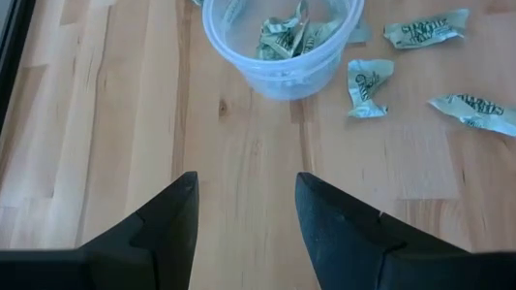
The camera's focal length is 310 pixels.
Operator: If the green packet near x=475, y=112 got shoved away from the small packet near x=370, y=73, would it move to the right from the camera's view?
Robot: yes
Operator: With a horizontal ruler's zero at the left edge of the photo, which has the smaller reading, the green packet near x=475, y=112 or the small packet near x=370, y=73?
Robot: the small packet
